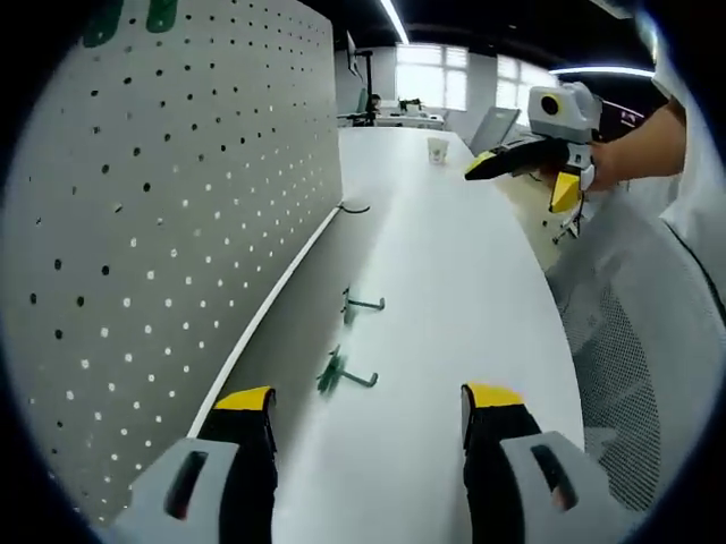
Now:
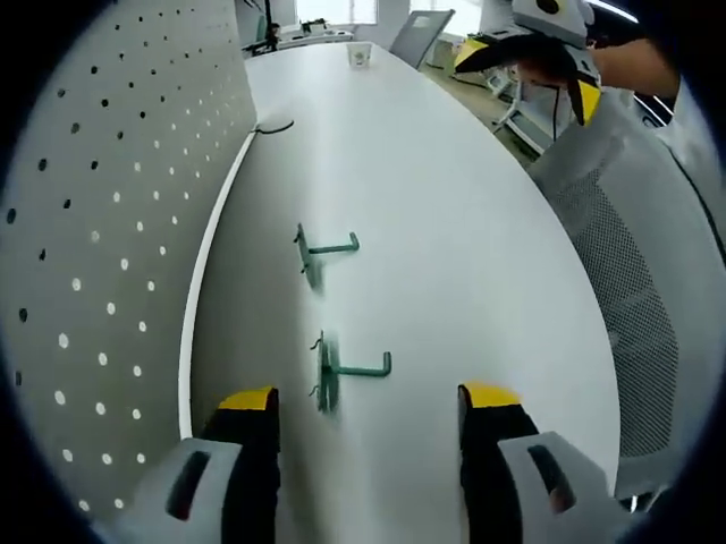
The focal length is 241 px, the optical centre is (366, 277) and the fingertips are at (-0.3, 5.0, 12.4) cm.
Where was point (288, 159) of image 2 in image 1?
[358, 237]
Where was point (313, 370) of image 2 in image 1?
[323, 366]
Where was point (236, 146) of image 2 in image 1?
[320, 217]
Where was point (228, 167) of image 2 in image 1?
[312, 230]
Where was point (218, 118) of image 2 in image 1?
[304, 184]
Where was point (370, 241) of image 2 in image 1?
[396, 306]
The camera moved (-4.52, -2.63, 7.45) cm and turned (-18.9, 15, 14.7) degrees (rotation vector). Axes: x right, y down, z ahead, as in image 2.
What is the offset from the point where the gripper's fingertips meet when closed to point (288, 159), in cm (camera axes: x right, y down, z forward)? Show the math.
In image 1: (358, 237)
Lens distortion: too large to triangulate
Depth: about 23.1 cm
Right of the camera: about -8.6 cm
Down from the camera: about -13.0 cm
From the fingertips = (right, down, depth) - fingertips = (-8.6, -13.0, 23.1) - (-0.3, 5.0, 12.4) = (-8.3, -18.0, 10.7) cm
Would closing now pinch that exact spot? no
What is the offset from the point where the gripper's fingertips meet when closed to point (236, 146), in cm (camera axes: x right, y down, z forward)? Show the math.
In image 1: (320, 217)
Lens distortion: too large to triangulate
Depth: about 21.9 cm
Right of the camera: about -15.2 cm
Down from the camera: about -15.2 cm
From the fingertips = (right, down, depth) - fingertips = (-15.2, -15.2, 21.9) - (-0.3, 5.0, 12.4) = (-14.9, -20.2, 9.5) cm
Would closing now pinch that exact spot? no
